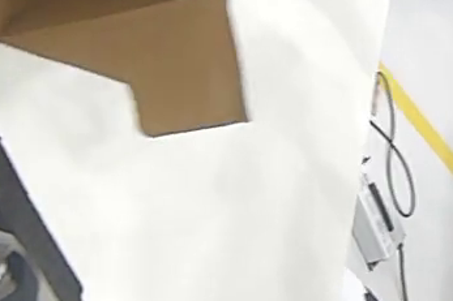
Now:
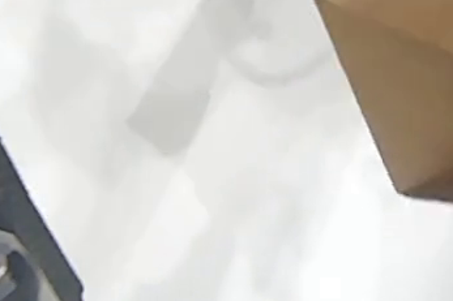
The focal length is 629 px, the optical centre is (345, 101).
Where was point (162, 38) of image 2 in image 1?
out of view
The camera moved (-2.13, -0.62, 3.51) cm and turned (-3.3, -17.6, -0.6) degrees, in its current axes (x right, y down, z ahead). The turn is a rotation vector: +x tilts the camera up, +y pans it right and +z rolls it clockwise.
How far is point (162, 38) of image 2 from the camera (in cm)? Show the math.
In image 1: out of view, so can't triangulate
Depth ≈ 27.8 cm
